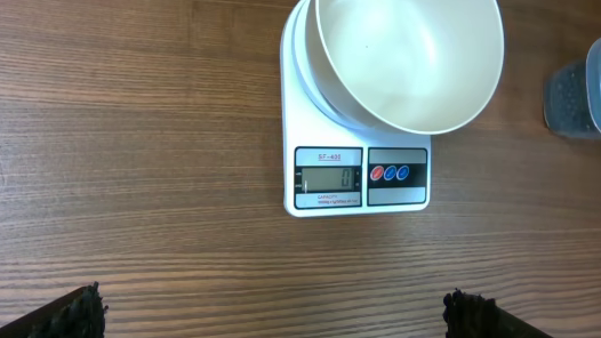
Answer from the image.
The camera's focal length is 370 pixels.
From the lens, point column 33, row 127 is about 0.272 meters away.
From the lens, point column 587, row 8 is about 0.517 meters away.
From the lens, point column 66, row 290 is about 0.270 meters away.
From the lens, point column 355, row 292 is about 0.357 meters away.
